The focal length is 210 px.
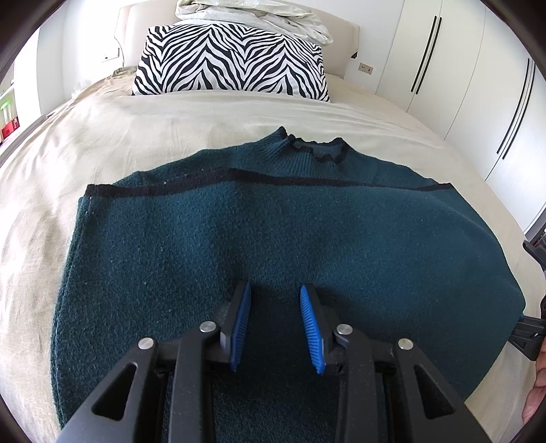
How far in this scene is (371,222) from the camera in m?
0.159

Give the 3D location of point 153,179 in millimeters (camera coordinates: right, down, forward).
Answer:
(-101, -48, 152)

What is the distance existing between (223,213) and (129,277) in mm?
75

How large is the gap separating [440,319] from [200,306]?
17.6cm

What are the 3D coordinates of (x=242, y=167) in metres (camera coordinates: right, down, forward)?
(-0.028, -0.062, 0.181)

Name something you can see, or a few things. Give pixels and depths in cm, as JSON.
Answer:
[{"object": "zebra pillow", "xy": [232, 61], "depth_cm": 40.8}, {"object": "sweater", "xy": [273, 232], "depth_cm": 14.0}]

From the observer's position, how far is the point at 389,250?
146mm

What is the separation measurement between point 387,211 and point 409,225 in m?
0.027

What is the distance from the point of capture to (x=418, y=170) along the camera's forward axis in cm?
29.7

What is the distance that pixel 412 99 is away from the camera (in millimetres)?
1251

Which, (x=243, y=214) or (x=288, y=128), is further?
(x=288, y=128)

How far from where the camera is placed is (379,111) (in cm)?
57.3

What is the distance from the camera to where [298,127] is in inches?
11.54

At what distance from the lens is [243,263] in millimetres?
125

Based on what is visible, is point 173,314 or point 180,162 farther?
point 180,162

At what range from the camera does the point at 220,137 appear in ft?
0.738

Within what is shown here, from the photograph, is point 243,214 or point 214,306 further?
point 243,214

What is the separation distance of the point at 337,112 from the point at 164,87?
456 mm
